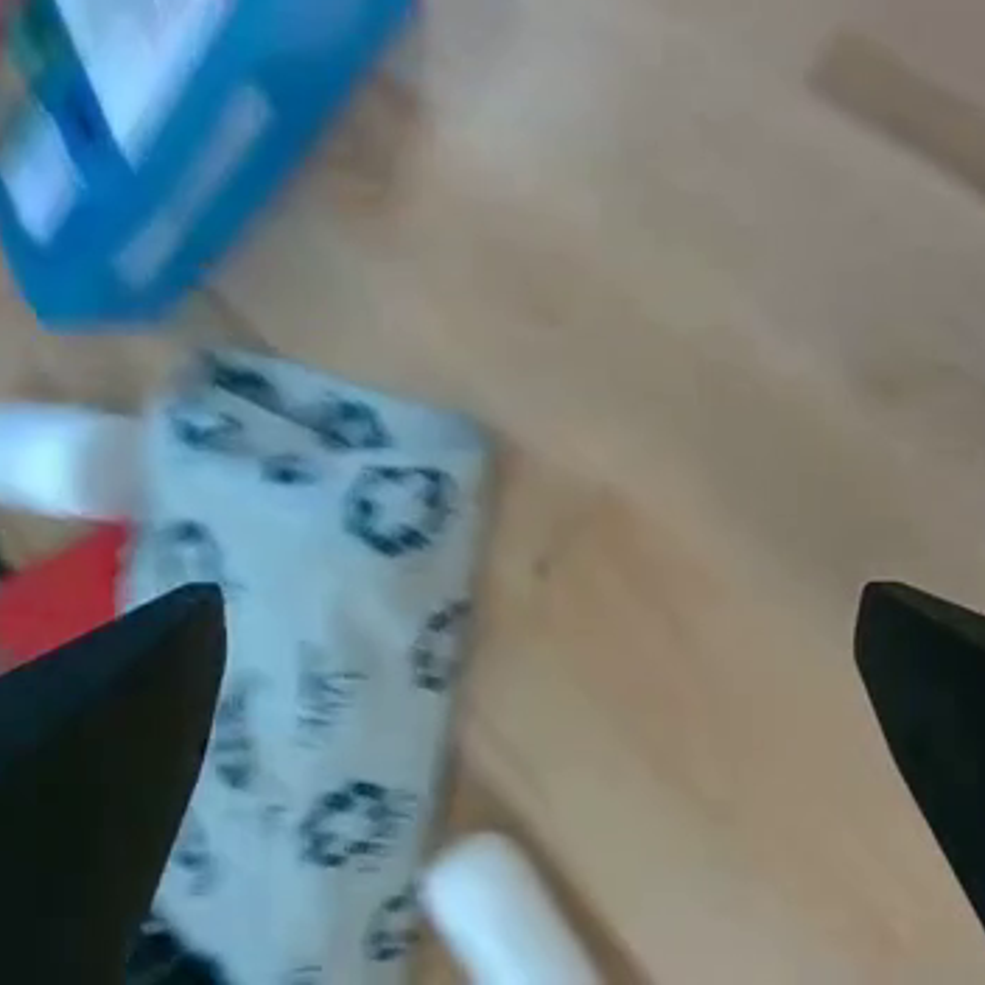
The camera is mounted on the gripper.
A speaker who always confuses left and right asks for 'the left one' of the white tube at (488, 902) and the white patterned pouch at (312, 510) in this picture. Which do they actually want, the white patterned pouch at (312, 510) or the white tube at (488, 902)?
the white tube

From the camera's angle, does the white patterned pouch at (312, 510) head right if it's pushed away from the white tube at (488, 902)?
no

